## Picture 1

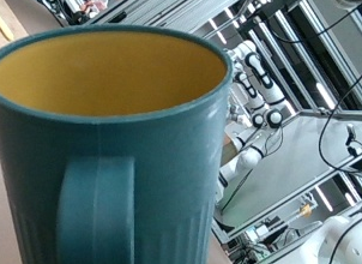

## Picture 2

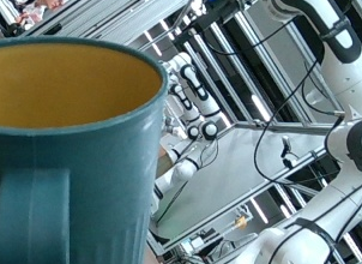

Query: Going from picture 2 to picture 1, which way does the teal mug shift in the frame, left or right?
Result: right
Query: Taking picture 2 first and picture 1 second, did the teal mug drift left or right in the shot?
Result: right
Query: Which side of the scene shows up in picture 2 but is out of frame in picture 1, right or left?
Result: right
